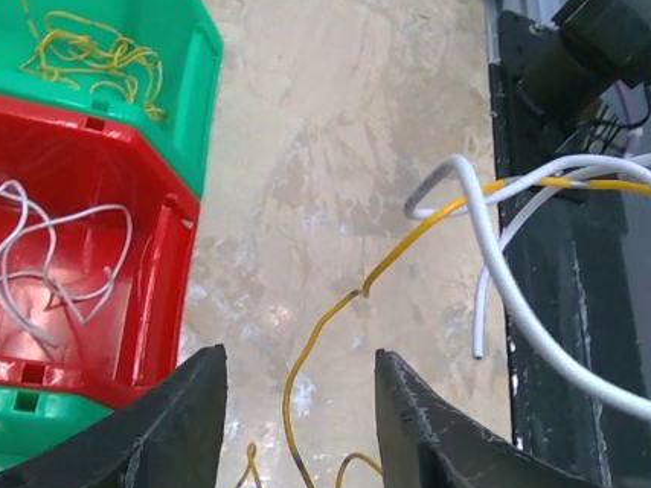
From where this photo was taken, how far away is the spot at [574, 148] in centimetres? 50.4 cm.
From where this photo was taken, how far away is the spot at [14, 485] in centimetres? 7.1 cm.
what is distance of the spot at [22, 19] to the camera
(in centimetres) 35.3 cm.
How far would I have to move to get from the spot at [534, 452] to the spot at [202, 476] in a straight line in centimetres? 29.5 cm.
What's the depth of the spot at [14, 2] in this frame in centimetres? 34.6 cm.
